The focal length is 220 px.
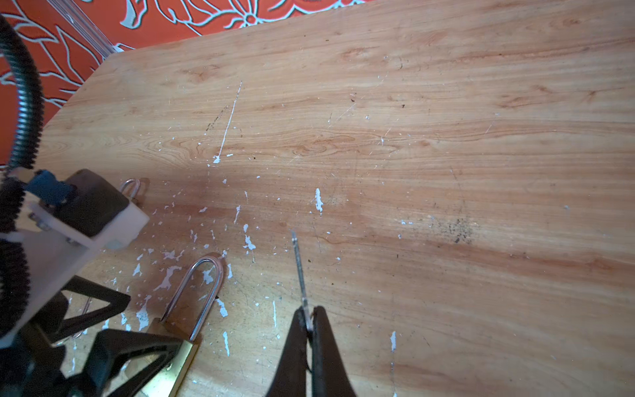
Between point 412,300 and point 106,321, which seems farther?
point 106,321

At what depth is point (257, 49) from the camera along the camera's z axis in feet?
1.504

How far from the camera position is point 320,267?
0.219 m

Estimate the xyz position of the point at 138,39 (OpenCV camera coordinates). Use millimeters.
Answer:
(-503, -416, 652)

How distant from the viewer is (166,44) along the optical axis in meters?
0.605

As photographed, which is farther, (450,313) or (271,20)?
(271,20)

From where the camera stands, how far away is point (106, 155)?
1.360 ft

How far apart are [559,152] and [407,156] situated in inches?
5.28

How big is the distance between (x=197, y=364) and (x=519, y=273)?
0.938 ft

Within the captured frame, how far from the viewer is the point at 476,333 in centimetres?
16.7

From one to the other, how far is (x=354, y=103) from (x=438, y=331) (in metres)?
0.263

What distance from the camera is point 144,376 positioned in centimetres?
17.1

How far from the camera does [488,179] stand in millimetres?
218

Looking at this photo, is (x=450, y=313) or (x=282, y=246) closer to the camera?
(x=450, y=313)

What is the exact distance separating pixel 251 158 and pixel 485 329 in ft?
0.970

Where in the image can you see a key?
[299, 271]

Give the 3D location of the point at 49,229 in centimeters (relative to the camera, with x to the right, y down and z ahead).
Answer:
(-15.4, 2.1, 13.2)

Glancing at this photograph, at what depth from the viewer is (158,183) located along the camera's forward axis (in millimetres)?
339
